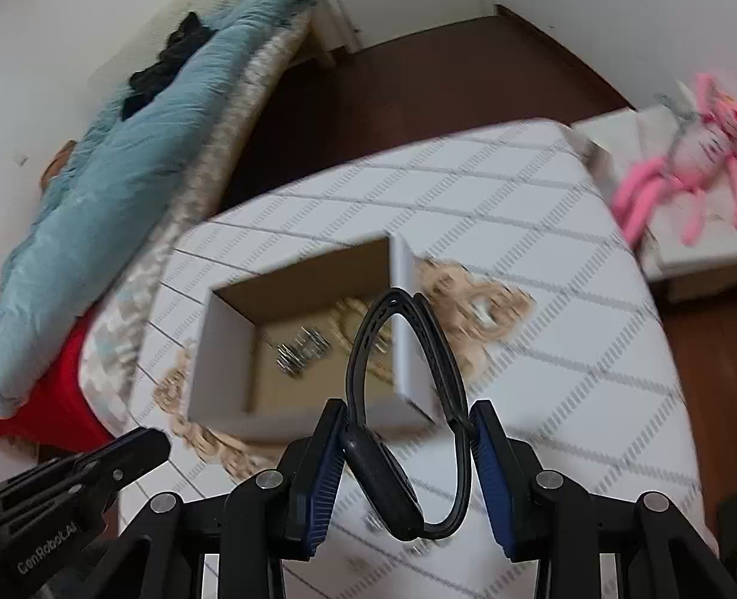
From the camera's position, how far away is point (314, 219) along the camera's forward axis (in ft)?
1.32

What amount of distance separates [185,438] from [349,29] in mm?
2198

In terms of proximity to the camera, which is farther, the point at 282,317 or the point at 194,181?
the point at 194,181

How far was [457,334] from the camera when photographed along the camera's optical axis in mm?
267

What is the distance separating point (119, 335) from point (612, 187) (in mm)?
858

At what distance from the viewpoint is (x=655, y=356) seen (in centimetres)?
19.5

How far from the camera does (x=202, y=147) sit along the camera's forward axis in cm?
68.6

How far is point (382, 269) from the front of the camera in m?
0.28

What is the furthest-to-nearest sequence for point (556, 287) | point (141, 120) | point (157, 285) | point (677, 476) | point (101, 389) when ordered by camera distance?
point (141, 120) → point (157, 285) → point (101, 389) → point (556, 287) → point (677, 476)

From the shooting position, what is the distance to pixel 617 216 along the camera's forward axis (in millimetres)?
524

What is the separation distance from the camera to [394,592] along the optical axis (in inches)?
7.40

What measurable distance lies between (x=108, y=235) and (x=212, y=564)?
0.48 metres

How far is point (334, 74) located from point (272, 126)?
495 millimetres

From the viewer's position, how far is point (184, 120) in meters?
0.60

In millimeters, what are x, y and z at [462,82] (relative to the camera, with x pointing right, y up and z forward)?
(352, 876, 1256)

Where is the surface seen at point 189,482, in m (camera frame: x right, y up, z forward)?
(-0.179, -0.173, 0.294)

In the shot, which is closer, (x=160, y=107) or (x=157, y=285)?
(x=157, y=285)

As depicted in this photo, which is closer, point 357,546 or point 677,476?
point 677,476

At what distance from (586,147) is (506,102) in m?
0.89

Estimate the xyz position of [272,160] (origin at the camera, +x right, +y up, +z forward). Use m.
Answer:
(-0.415, 0.584, 1.436)

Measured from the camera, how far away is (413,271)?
262 millimetres

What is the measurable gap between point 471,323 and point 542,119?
3.475 ft

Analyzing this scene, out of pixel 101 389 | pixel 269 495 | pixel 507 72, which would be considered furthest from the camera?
pixel 507 72
